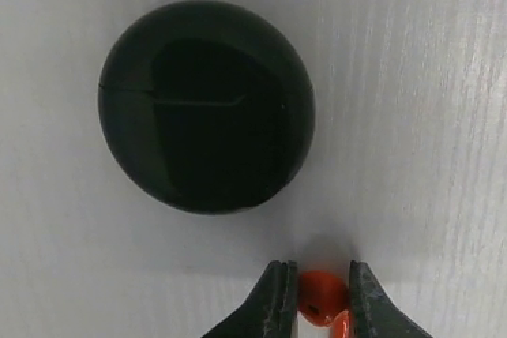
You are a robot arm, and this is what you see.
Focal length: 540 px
<question>Does the width of the round black charging case located at (207, 105) exceed 7 cm?</question>
<answer>no</answer>
